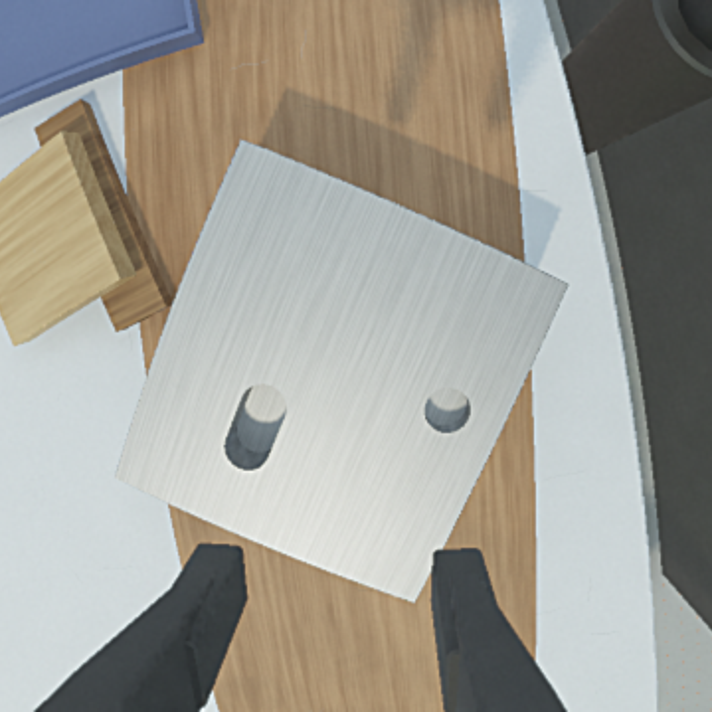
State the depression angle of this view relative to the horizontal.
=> 81 degrees.
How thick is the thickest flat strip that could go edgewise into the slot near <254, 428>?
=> 0.021 m.
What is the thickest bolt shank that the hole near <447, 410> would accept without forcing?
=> 0.021 m.
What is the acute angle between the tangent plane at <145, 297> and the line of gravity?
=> 90 degrees.
